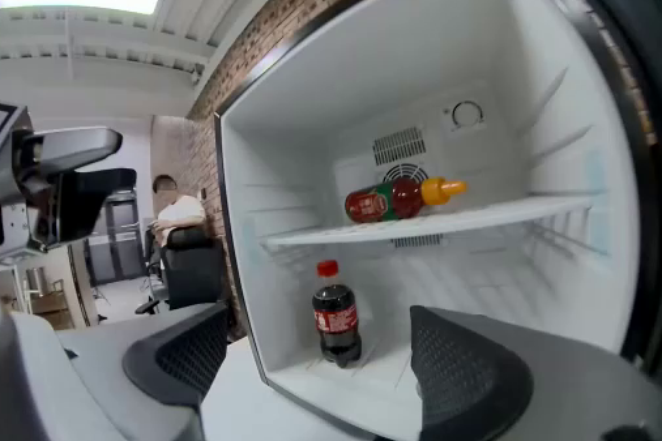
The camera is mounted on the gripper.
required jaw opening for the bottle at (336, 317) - 5.8 centimetres
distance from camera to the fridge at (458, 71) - 19.7 centimetres
